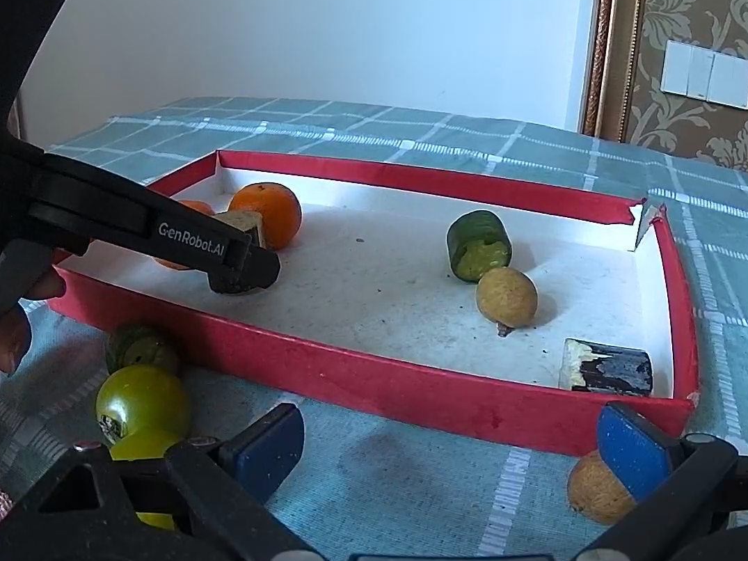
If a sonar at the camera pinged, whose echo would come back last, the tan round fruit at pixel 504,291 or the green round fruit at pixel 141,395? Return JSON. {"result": "the tan round fruit"}
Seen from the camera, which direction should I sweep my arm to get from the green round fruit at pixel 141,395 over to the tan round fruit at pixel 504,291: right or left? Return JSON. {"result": "right"}
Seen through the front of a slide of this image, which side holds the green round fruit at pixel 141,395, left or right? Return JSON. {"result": "left"}
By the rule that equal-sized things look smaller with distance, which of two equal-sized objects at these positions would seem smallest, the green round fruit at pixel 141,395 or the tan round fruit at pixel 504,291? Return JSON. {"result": "the tan round fruit"}
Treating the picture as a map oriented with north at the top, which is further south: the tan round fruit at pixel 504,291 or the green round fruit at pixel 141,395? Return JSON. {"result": "the green round fruit"}
